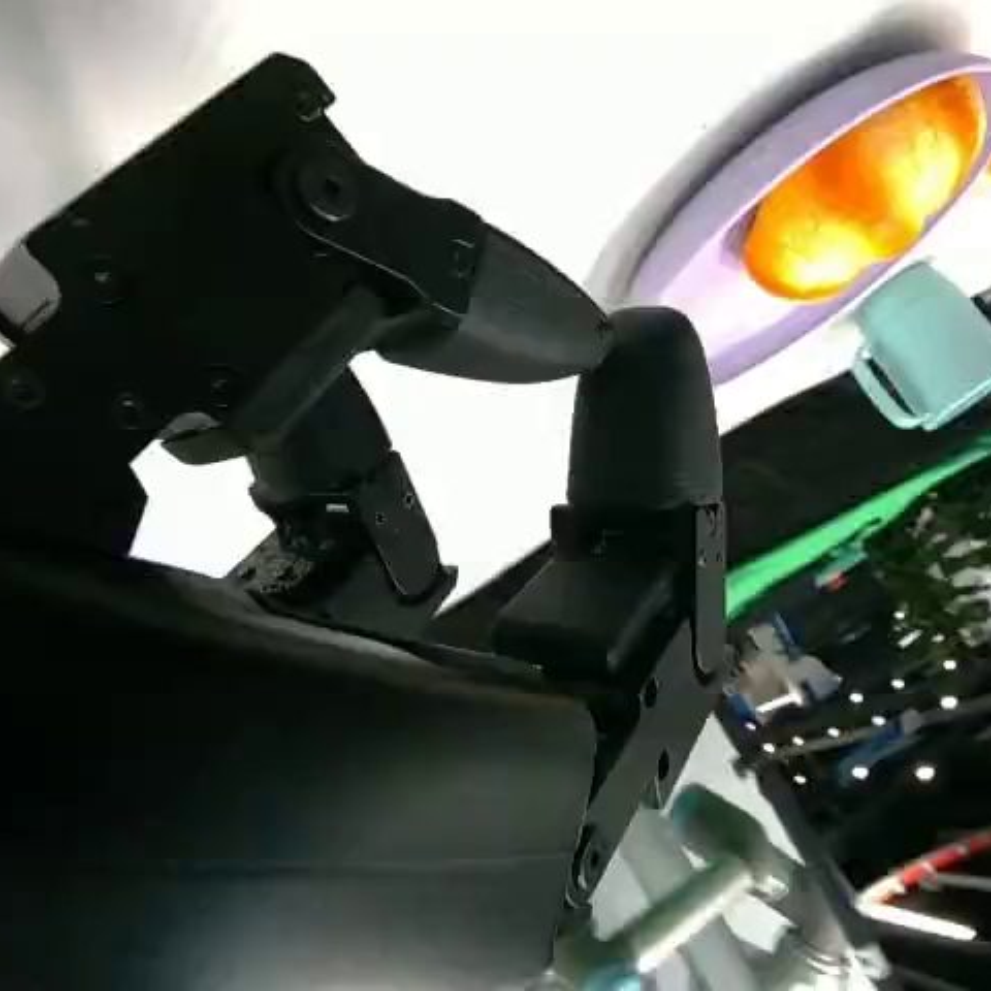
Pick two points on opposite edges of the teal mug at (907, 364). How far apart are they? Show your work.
Real span ≈ 9.1 cm
Edge pixels: (869, 399), (973, 306)
Span in pixels = √((973 - 869)² + (399 - 306)²) = 140 px
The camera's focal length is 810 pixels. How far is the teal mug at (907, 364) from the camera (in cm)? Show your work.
Distance from the camera = focal length · real span / span in pixels = 810 · 9.1 / 140 = 52.6 cm
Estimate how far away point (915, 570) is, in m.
4.124
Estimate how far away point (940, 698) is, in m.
4.371
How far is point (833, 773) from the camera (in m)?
4.713
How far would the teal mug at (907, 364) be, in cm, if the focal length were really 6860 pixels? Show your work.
Distance from the camera = focal length · real span / span in pixels = 6860 · 9.1 / 140 = 445.9 cm
